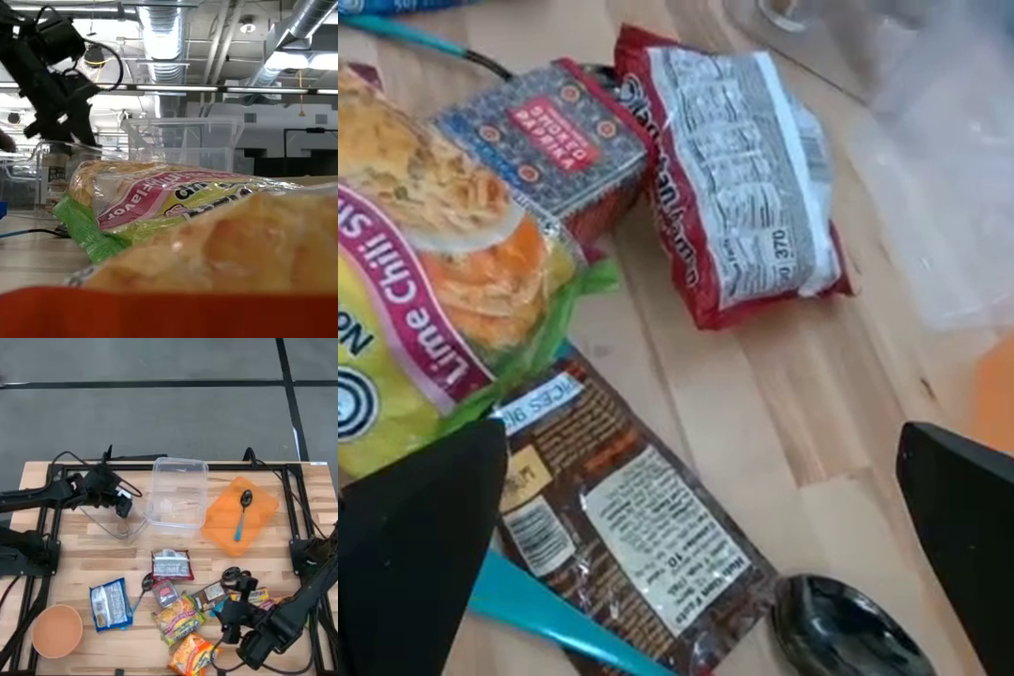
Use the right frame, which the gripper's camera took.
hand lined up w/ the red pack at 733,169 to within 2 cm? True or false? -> false
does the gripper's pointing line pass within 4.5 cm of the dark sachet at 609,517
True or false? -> false
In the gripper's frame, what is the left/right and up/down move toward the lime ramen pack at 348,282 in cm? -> 10.3 to the left and 0.6 up
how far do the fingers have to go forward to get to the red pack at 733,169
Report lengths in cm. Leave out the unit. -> 17.8
